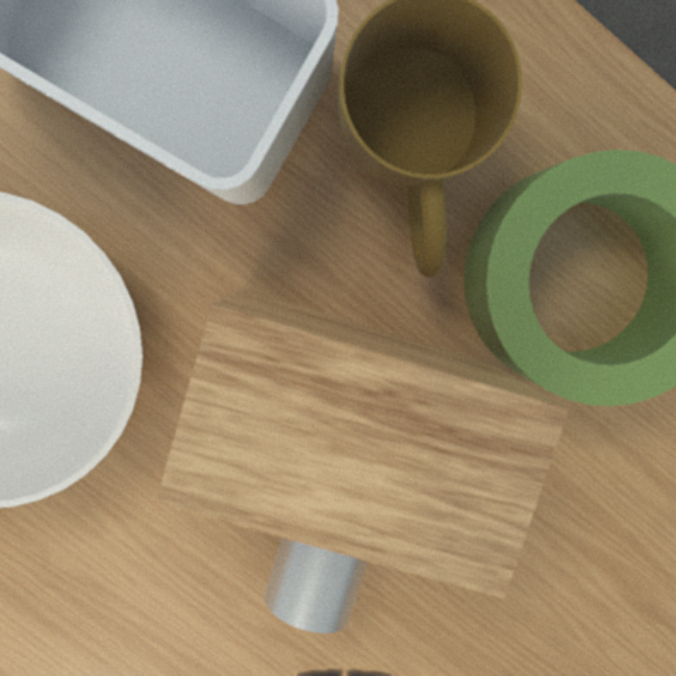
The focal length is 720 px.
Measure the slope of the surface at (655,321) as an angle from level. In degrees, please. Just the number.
90
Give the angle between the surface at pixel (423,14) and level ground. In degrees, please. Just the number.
88
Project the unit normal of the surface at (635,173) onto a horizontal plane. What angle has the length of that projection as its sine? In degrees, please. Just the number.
0
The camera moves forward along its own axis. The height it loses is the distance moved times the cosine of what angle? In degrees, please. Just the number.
7
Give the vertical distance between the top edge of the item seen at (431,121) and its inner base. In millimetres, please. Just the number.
63
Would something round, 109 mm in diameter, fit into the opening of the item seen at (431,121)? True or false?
false
